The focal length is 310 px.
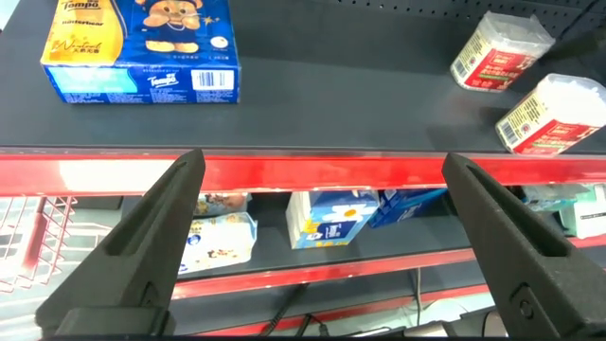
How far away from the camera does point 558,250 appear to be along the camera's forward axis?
81 millimetres

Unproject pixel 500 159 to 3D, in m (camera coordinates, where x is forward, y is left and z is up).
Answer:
(0.368, -0.238, 0.018)

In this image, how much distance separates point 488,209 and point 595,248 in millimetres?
1246

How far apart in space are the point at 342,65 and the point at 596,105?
0.290 m

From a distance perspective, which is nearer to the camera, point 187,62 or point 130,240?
point 130,240

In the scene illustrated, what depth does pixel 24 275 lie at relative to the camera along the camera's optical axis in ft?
1.434

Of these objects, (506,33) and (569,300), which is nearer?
(569,300)

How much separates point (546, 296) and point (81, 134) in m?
0.329

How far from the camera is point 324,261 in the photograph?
685 millimetres

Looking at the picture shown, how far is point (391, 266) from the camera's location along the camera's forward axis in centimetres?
74.9

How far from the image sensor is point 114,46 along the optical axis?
10.54 inches

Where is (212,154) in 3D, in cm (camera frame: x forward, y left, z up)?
(28.3, 8.1, 1.8)

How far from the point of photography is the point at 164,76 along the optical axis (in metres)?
0.277

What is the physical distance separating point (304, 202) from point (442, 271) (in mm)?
845

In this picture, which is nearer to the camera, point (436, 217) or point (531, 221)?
point (531, 221)

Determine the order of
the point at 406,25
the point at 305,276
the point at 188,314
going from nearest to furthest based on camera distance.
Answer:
the point at 406,25
the point at 305,276
the point at 188,314

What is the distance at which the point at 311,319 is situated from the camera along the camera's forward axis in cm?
96.5

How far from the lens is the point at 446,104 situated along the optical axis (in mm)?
410

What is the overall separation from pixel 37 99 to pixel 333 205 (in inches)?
16.34

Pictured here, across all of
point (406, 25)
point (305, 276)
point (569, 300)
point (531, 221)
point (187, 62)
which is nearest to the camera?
point (569, 300)

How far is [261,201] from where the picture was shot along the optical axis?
0.726 m

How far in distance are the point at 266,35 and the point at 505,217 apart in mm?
388

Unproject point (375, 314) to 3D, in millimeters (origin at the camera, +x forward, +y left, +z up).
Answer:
(1063, -254, -483)
